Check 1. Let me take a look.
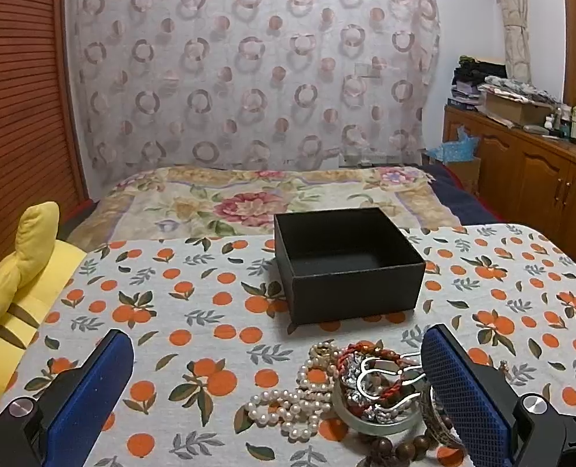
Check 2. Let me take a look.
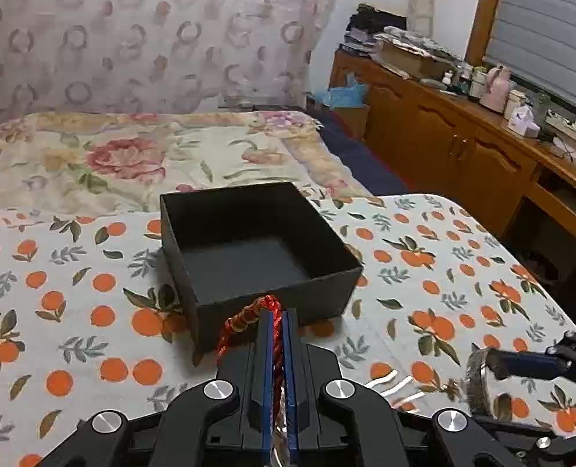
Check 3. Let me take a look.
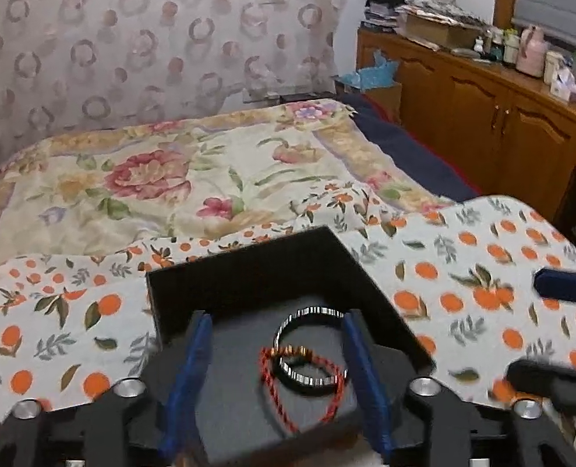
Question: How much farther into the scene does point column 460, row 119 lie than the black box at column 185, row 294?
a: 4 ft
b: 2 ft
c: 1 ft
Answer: a

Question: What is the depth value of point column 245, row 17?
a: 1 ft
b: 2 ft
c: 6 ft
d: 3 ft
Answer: c

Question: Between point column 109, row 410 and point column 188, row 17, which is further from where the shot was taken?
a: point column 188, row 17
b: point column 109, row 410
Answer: a

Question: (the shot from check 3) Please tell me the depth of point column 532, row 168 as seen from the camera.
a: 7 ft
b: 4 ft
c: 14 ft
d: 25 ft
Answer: b

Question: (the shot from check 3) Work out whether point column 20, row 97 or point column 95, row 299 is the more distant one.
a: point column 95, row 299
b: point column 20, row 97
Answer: b

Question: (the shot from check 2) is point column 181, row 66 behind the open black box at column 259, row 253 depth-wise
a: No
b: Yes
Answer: b

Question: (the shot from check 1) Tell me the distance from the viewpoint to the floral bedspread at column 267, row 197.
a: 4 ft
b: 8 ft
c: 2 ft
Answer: a

